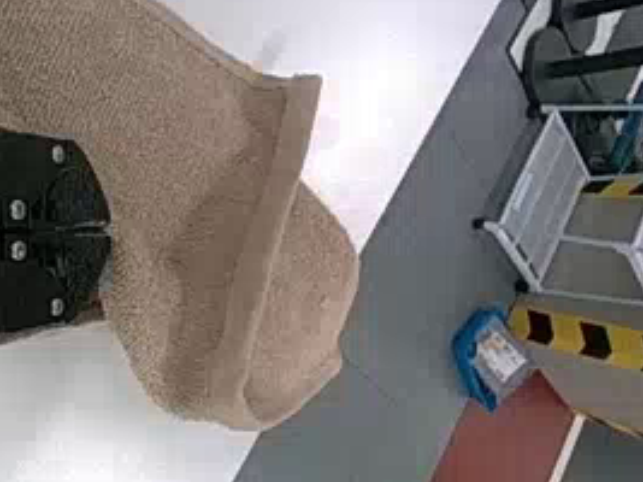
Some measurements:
(1) Which lies at a shorter distance from the camera: the spot at pixel [538, 401] or the brown towel at pixel [164, 119]?
Solution: the brown towel at pixel [164, 119]
(2) Range to the spot at pixel [32, 80] (cm)?
Solution: 19.7 cm
(3) I want to know how far the spot at pixel [198, 59] is from the camera. Give it in cm.
Solution: 23.6 cm
(4) How far is the spot at pixel [297, 10] from me, looking through this camera (cm)?
Solution: 28.6 cm
(5) How far into the scene is the spot at pixel [545, 213], counting from the camera (cm)?
Solution: 196.3 cm
(6) What's nearer the camera in this picture, the spot at pixel [335, 22] or the spot at pixel [499, 208]?
Solution: the spot at pixel [335, 22]
